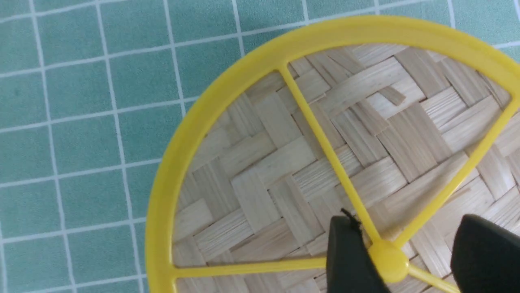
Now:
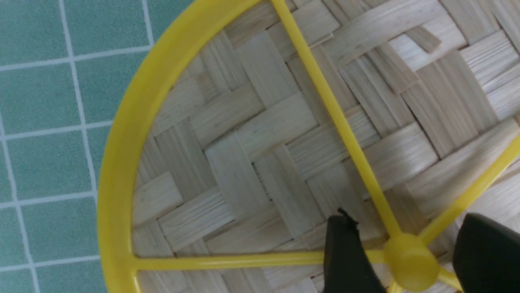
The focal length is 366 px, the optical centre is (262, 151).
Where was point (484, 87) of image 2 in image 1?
[440, 129]
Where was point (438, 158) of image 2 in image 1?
[407, 182]
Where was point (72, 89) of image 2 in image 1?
[115, 136]
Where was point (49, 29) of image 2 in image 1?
[98, 87]
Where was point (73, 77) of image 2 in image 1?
[116, 126]
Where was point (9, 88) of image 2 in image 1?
[62, 135]
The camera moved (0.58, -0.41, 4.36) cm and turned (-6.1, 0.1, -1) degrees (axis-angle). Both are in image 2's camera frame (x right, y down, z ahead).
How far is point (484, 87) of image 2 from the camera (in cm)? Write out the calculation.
Same point in image 1: (440, 129)
Lens distortion: small
Corrected for the turn = (440, 129) rotated by (6.1, -0.1, 1) degrees = (442, 93)
Shift in x = 442 - 484 = -42 px
Pixels from centre = 442 - 262 = 180 px
Depth = (focal length * move right - pixels from centre * move ahead) / shift = (366 * 0.58 - 180 * 4.36) / (-42) = (212.28 - 784.8) / (-42) = -572.52 / (-42) = 13.6 cm
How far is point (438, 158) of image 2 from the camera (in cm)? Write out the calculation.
Same point in image 1: (407, 182)
Lens distortion: small
Corrected for the turn = (407, 182) rotated by (6.1, -0.1, 1) degrees = (406, 145)
Shift in x = 406 - 438 = -32 px
Pixels from centre = 406 - 262 = 144 px
Depth = (focal length * move right - pixels from centre * move ahead) / shift = (366 * 0.58 - 144 * 4.36) / (-32) = (212.28 - 627.84) / (-32) = -415.56 / (-32) = 13.0 cm
